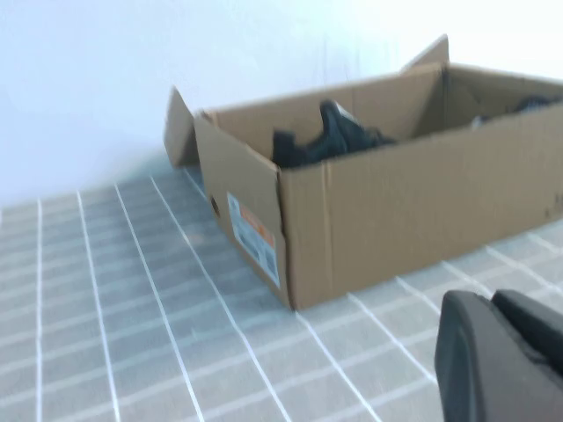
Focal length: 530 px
> So how far away from us is pixel (x=222, y=406) in this picture? In cm, please.
34.6 cm.
> Work out whether the box at (x=413, y=202) or pixel (x=26, y=221) is the more distant one.
Pixel (x=26, y=221).
> How far back from the lens is pixel (x=77, y=105)? In cm, please.
67.2 cm.
